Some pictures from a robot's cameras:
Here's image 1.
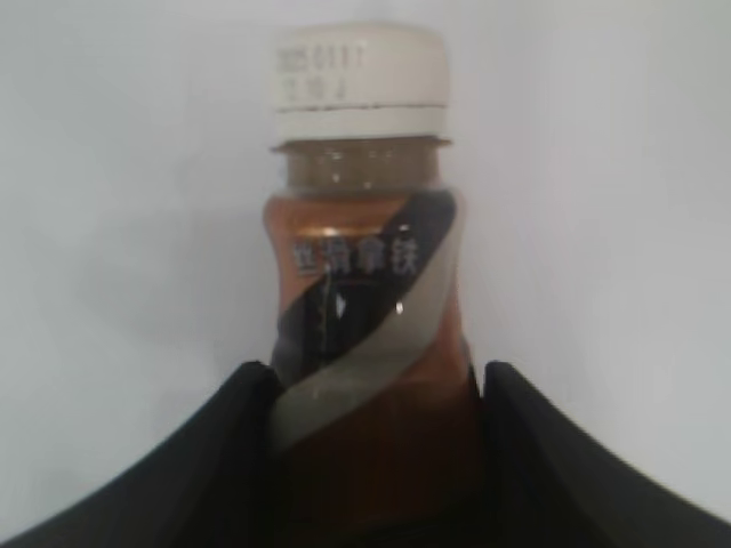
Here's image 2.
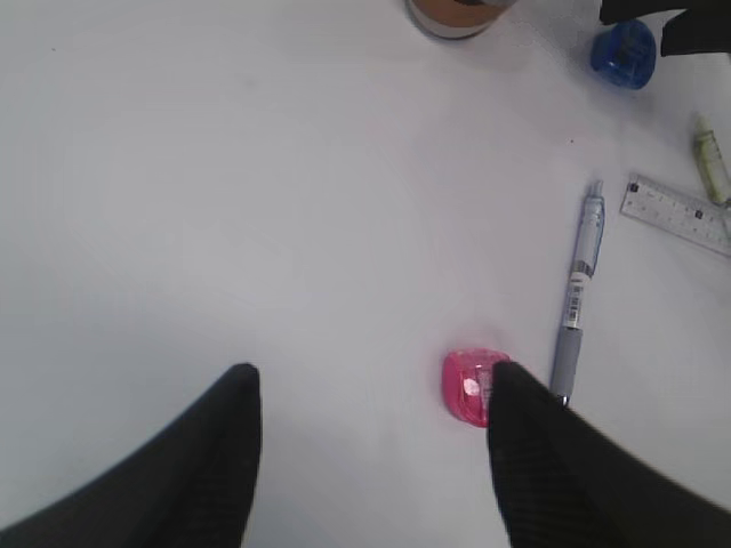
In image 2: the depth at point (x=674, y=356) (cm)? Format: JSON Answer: {"estimate_cm": 36.4}
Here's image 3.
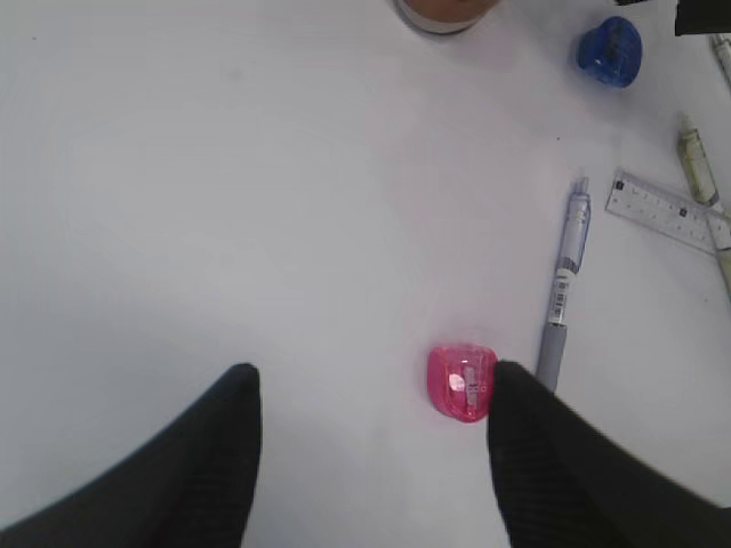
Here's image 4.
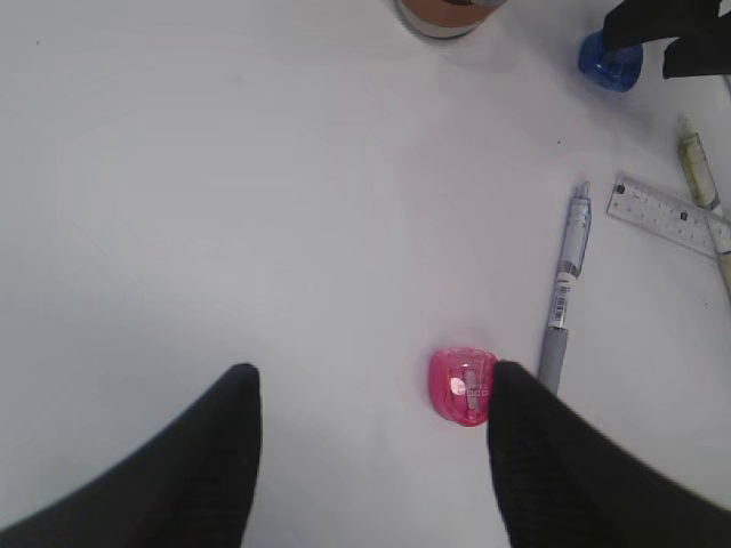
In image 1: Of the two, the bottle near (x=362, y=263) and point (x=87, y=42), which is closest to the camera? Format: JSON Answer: {"estimate": "bottle near (x=362, y=263)"}
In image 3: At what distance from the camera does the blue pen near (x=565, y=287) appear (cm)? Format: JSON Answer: {"estimate_cm": 33.8}
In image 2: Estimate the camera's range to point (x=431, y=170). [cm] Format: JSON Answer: {"estimate_cm": 32.4}
